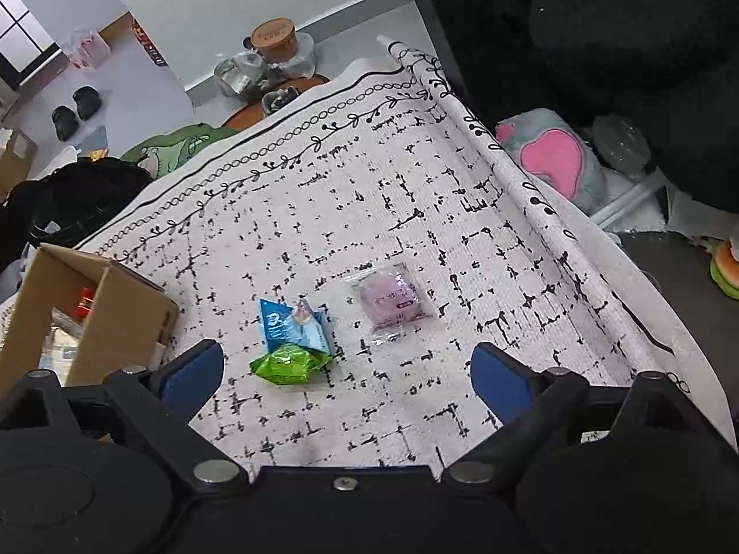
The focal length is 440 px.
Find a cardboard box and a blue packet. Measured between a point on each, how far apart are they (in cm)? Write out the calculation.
Cardboard box: at (130, 315), depth ≈ 33.0 cm
Blue packet: at (299, 326), depth ≈ 32.0 cm
Gap in the image plane ≈ 14.6 cm
Depth gap = 33.0 − 32.0 = 1.0 cm
Total distance = √(gap in the image plane² + depth gap²) = √(14.6² + 1.0²) = 14.6 cm
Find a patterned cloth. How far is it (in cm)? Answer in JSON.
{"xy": [377, 168], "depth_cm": 38.9}
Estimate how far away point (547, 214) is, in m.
0.259
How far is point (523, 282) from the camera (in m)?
0.292
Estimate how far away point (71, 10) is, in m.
1.818
